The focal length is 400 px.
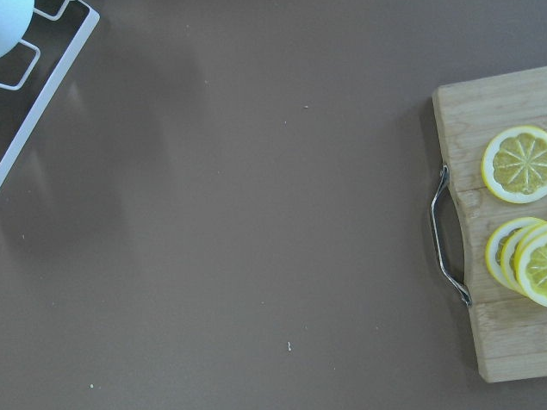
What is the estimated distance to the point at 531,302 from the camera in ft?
1.001

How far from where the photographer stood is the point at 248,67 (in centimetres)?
34.4

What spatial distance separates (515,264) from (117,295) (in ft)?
1.072

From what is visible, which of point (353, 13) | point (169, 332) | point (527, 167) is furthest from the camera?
point (169, 332)

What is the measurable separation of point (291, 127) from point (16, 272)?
0.936 feet

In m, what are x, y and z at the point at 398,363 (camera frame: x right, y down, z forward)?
(0.104, 0.132, 0.334)

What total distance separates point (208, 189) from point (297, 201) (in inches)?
3.10

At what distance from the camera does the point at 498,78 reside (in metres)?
0.306

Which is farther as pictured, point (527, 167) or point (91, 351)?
point (91, 351)

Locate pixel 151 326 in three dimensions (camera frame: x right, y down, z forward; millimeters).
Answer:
(-109, 109, 357)

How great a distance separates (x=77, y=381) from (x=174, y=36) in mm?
323

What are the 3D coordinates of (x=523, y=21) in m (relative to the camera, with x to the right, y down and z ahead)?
(0.200, -0.147, 0.319)

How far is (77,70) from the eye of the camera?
1.183 ft

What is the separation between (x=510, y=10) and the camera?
32.0cm

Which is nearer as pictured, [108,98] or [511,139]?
[511,139]

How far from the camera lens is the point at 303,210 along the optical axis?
0.340 m

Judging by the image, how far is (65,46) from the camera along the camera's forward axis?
14.02 inches

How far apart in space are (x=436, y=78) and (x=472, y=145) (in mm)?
63

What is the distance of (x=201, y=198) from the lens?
0.350m

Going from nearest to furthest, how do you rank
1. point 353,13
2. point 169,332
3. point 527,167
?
point 527,167 → point 353,13 → point 169,332

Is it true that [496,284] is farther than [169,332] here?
No

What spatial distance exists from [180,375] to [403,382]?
19.2 centimetres

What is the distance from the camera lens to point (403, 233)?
33.2cm
